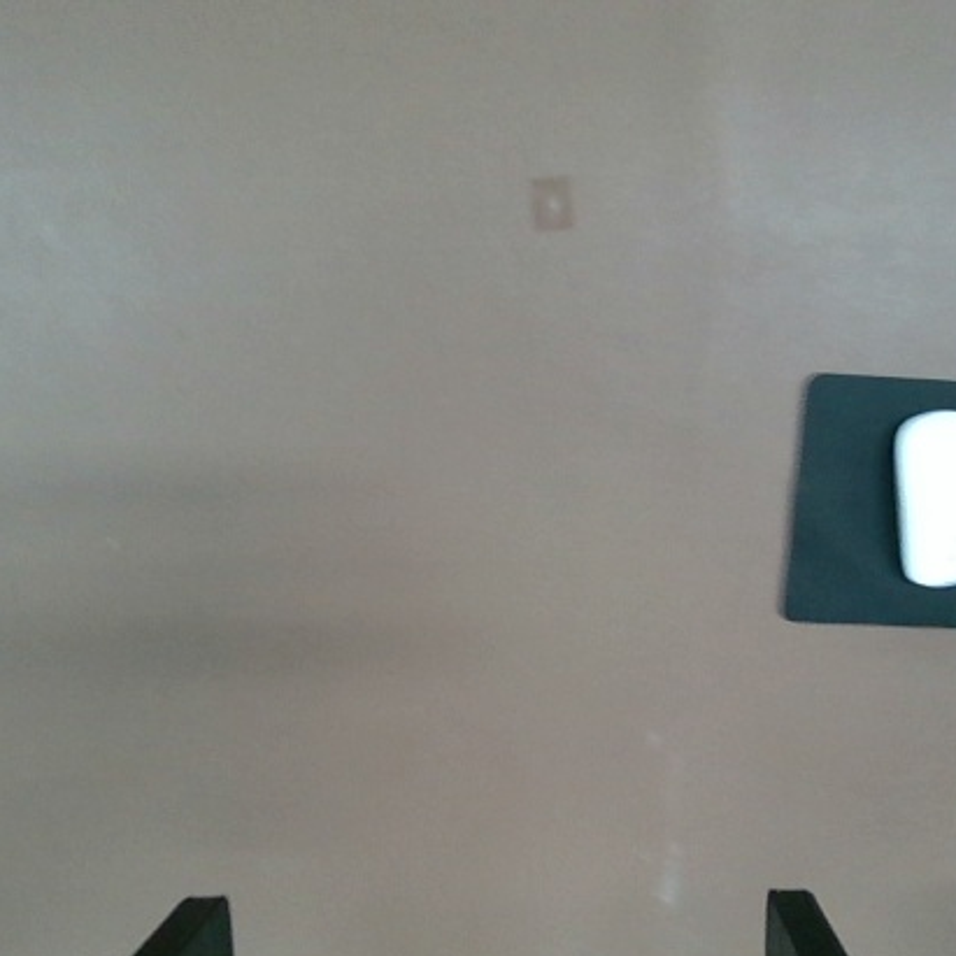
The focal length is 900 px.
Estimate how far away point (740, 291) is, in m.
0.542
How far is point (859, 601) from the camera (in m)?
0.593
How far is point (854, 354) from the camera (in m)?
0.554
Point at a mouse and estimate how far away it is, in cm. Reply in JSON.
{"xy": [950, 471], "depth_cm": 55.6}
